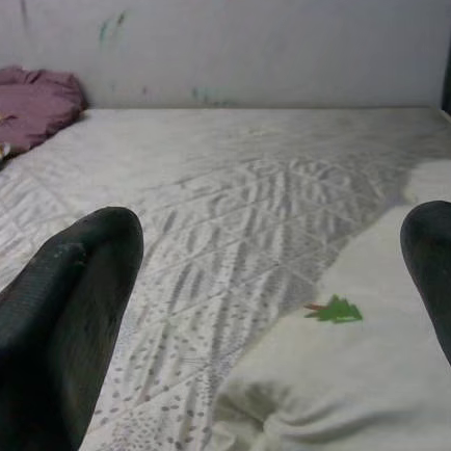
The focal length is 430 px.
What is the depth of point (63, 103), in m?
1.373
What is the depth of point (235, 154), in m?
1.070
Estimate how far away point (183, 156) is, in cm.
107.6
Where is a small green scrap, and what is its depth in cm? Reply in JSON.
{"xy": [333, 311], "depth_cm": 36.7}
